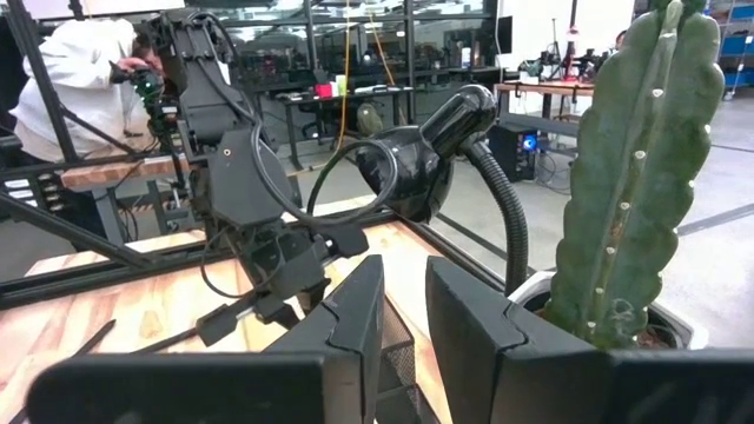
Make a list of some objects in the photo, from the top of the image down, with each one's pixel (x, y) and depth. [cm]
- black monitor: [504, 24], 361.0 cm
- black office chair: [326, 114], 389.0 cm
- black office chair: [364, 119], 370.8 cm
- green cactus: [643, 139], 21.7 cm
- black computer tower: [514, 148], 331.2 cm
- black desk lamp: [424, 154], 43.1 cm
- white plant pot: [693, 336], 26.6 cm
- black mesh tray: [399, 399], 34.8 cm

